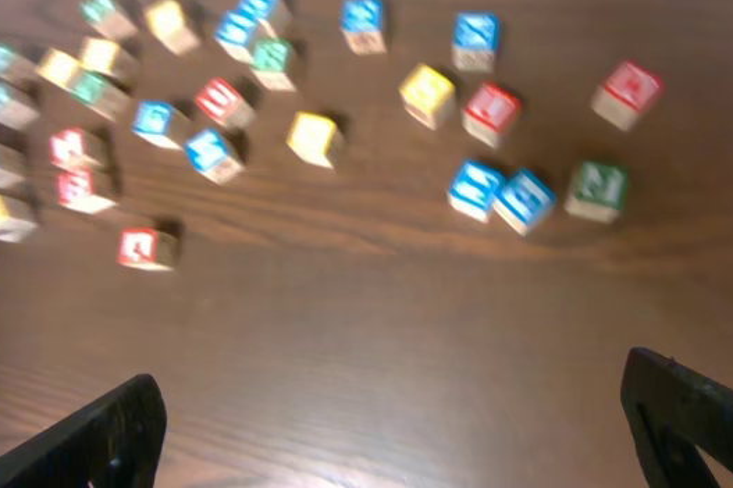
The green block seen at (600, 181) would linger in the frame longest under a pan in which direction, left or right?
Right.
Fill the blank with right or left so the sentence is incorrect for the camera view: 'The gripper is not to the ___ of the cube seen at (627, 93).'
Left.
